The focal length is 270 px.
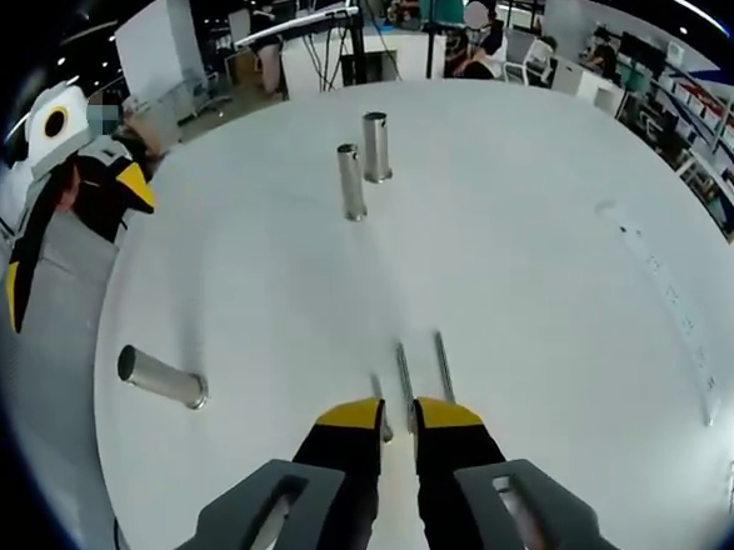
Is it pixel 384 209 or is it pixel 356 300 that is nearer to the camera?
pixel 356 300

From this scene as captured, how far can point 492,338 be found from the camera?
0.146 meters

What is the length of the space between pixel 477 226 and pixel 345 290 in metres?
0.114

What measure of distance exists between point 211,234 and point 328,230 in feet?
0.392

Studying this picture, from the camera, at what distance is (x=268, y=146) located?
309mm

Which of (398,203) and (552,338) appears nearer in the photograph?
(552,338)

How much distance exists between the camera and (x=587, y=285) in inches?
6.17

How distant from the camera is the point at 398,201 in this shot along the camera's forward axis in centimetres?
21.9

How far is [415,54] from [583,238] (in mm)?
1926

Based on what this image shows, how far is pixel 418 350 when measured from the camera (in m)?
0.147

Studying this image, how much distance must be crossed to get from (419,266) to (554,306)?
10.2 centimetres

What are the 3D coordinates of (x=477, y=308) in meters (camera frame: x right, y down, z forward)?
(0.070, 0.021, 0.158)

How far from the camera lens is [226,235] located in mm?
219

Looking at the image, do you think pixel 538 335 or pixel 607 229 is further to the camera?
pixel 607 229

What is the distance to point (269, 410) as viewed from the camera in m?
0.133

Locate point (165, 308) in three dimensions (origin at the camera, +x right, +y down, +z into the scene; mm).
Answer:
(-175, 27, 181)

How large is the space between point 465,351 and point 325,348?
8.3 centimetres

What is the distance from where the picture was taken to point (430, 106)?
34.7 centimetres

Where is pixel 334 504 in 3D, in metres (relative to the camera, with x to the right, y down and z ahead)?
(-0.009, 0.053, 0.044)

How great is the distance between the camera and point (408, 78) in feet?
5.054

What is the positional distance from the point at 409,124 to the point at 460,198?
0.162m
